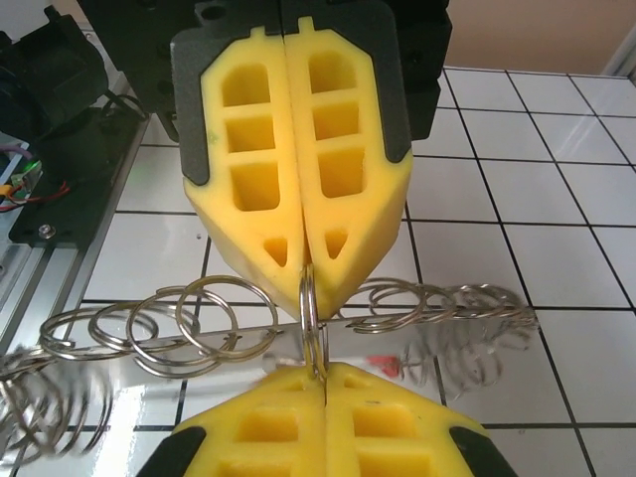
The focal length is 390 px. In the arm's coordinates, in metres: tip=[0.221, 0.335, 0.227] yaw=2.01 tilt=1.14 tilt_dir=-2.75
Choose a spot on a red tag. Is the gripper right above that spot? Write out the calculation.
Red tag: pixel (387, 367)
Going straight down, the gripper lands at: (326, 387)
Gap right in the image ≈ 0.073 m
Gap up in the image ≈ 0.085 m
Image right, in the arm's axes = (cos(yaw), sin(yaw)) = (cos(2.01), sin(2.01)) = (-0.425, 0.905)
Image up, in the arm's axes = (-sin(yaw), cos(yaw)) = (-0.905, -0.425)
Move = gap right * image right + gap up * image up = 0.073 * (-0.425, 0.905) + 0.085 * (-0.905, -0.425) = (-0.108, 0.030) m
New position = tip + move = (0.221, 0.335) + (-0.108, 0.030) = (0.113, 0.365) m
Length of the move = sqrt((-0.108)^2 + 0.030^2) = 0.112 m
Lined up (within 0.02 m)? 0.112 >= 0.02, so no
